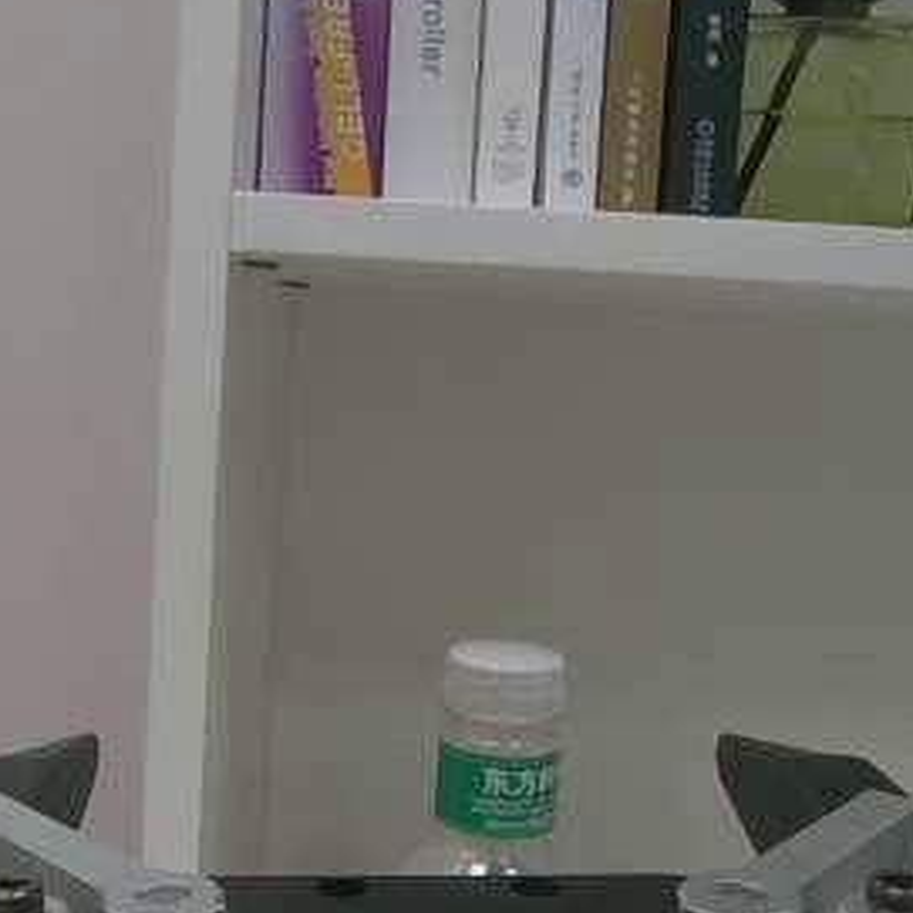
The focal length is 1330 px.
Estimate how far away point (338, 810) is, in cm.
65.5
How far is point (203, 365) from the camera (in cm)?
39.9
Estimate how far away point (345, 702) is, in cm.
65.0
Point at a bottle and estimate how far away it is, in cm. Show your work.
Position in the image: (507, 688)
Opposite edges: (440, 755), (560, 770)
Apparent size = √((560 − 440)² + (770 − 755)²) = 121 px
Real size ≈ 4.0 cm
Distance from the camera = focal length × real size ÷ apparent size = 1330 × 4.0 ÷ 121 = 44.0 cm
